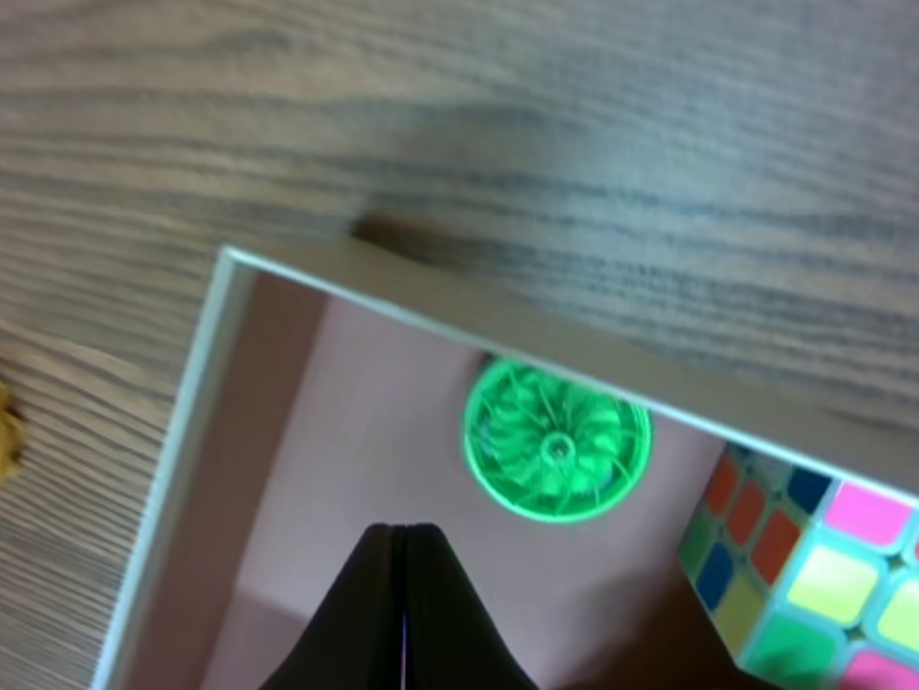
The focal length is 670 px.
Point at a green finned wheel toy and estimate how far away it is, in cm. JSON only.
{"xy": [555, 437], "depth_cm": 18.3}
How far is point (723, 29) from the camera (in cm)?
18.5
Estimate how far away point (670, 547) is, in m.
0.204
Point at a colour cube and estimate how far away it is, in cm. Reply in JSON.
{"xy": [864, 596], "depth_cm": 14.2}
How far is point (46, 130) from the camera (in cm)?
22.1
